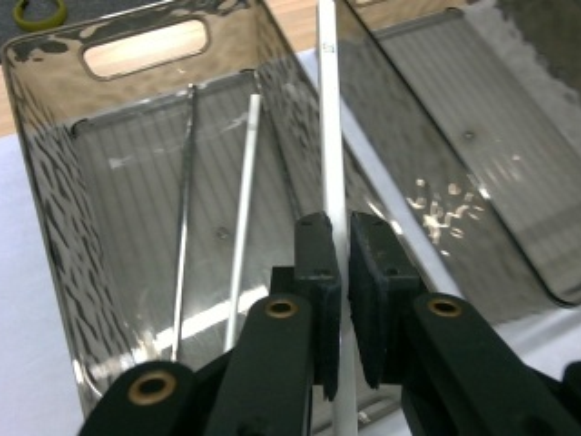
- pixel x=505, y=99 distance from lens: 319 mm
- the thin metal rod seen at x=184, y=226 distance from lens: 264 mm
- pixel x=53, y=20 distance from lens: 1203 mm
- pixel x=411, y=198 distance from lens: 269 mm
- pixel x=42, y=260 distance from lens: 258 mm
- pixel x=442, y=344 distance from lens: 60 mm
